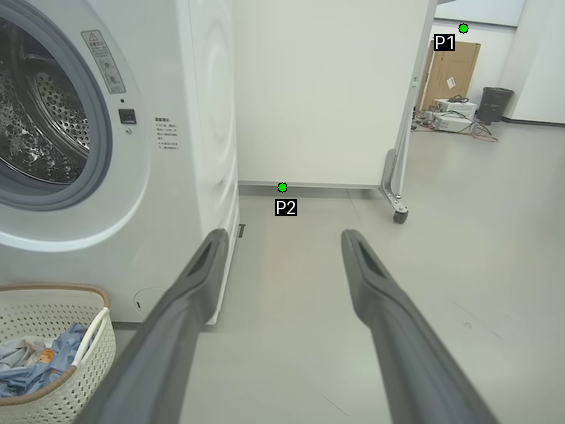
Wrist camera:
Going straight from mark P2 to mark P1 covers two hundred sixty-one centimetres.
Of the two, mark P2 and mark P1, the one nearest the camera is mark P2.
